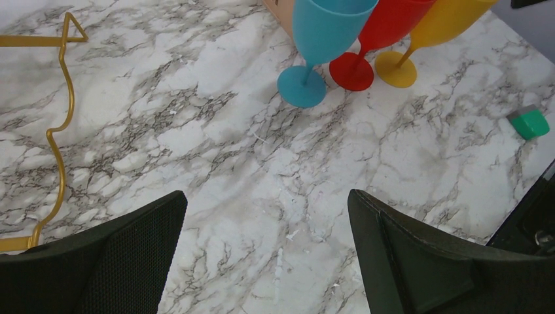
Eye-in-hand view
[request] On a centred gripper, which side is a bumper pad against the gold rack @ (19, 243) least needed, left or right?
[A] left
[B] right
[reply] B
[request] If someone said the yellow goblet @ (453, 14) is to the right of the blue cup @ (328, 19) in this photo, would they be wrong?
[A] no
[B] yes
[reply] A
